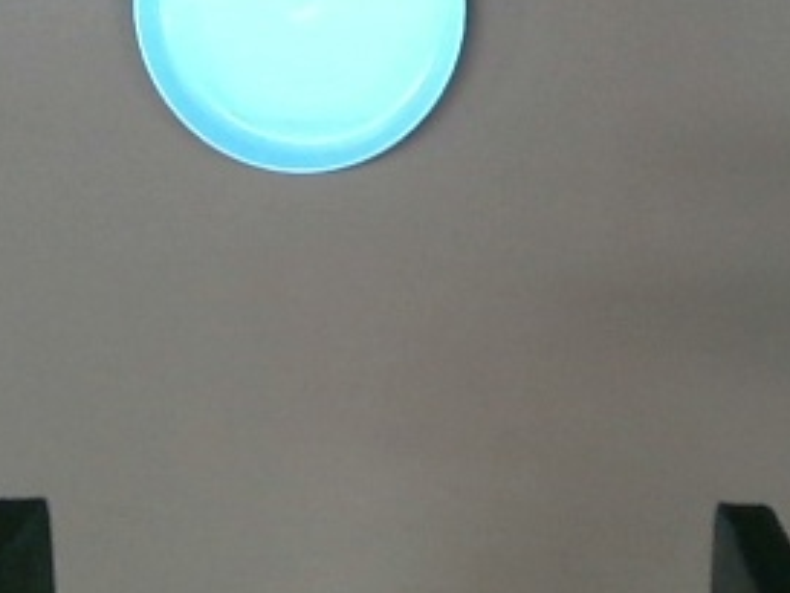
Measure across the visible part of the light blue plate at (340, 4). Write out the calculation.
Actual size ≈ 18.5 cm
Edge pixels: (134, 4), (464, 4)
Size in the image = 464 − 134 = 330 px
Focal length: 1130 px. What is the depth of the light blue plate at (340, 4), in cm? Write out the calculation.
Depth = focal length × actual size / size in the image = 1130 × 18.5 / 330 = 63.3 cm
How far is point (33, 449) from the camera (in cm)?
68.4
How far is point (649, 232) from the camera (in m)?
0.644
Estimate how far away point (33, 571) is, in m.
0.147
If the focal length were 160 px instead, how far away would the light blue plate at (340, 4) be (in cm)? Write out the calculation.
Depth = focal length × actual size / size in the image = 160 × 18.5 / 330 = 9.0 cm
